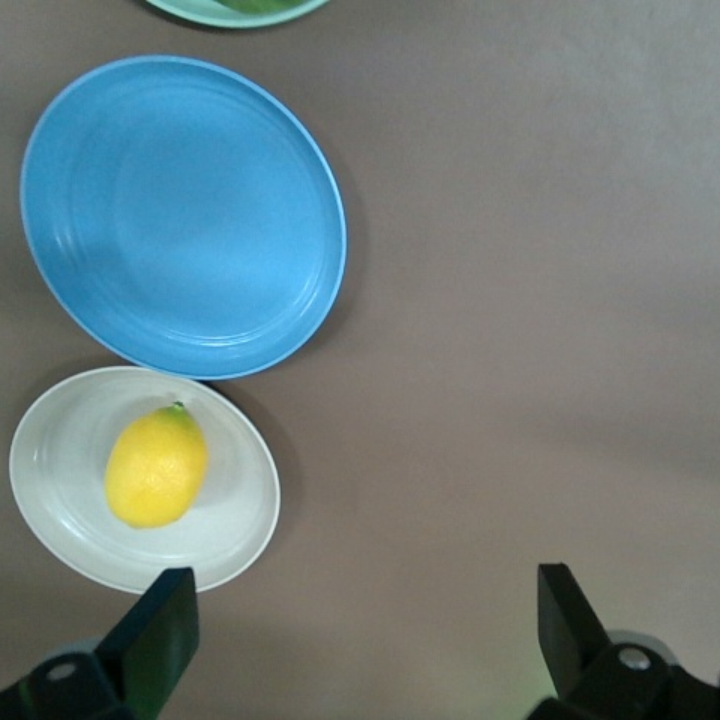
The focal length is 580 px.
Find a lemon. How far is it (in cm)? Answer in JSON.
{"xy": [158, 456], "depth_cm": 38.9}
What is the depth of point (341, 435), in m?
0.437
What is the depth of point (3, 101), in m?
0.352
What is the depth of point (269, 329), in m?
0.396
